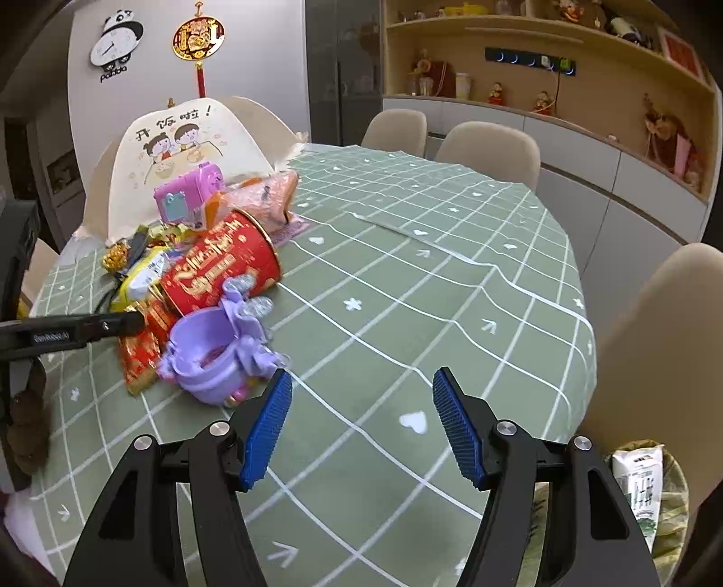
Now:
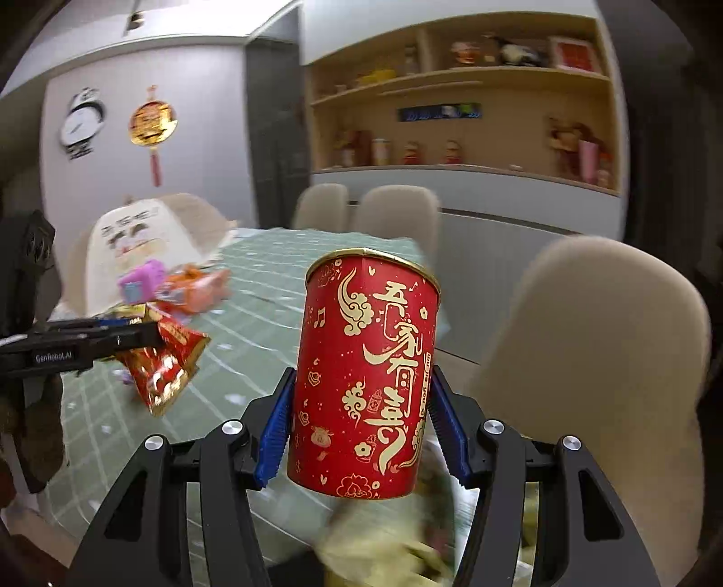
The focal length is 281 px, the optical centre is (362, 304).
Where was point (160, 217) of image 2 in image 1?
[214, 118]
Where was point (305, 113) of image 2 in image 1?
[379, 35]
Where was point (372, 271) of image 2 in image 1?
moved
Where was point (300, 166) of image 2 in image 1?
[364, 90]
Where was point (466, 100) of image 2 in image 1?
[564, 55]
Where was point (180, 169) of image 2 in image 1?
[229, 85]
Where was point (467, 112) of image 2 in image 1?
[563, 67]
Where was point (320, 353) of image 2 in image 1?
moved
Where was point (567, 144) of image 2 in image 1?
[663, 132]
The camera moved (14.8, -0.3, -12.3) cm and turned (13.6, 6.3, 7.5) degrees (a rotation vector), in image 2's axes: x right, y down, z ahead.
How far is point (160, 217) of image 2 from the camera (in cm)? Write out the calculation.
Match in image 1: (214, 118)
Lens distortion: too large to triangulate
Depth ≈ 58.6 cm
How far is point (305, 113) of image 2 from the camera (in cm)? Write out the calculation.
Match in image 1: (379, 35)
Lens distortion: too large to triangulate
Depth ≈ 145.6 cm
